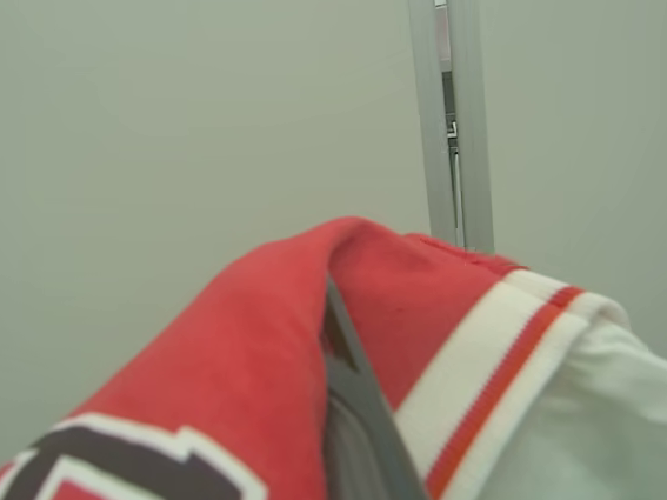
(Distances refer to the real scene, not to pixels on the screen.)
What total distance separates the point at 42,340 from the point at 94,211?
0.679 feet

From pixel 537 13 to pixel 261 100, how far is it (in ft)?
1.178

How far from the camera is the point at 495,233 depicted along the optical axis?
783mm

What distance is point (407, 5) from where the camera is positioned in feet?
2.402

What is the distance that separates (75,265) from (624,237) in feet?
2.400

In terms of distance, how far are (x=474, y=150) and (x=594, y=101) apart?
156 millimetres

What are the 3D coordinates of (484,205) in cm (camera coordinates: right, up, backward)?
(19.5, 5.9, -77.8)

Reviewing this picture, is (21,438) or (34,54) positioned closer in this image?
(34,54)

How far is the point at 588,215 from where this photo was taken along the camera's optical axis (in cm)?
77.8

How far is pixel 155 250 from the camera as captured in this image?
2.535 ft

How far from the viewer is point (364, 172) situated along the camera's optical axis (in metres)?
0.766

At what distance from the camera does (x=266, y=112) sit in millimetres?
747

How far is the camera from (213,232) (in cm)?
77.2

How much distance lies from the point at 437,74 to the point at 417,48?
4.2 cm

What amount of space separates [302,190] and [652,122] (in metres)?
0.446

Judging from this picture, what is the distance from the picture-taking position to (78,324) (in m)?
0.787

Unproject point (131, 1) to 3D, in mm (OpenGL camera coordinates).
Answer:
(-260, 321, -710)

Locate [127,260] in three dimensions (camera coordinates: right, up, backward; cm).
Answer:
(-28.5, -1.5, -77.3)

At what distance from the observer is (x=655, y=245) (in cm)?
78.3
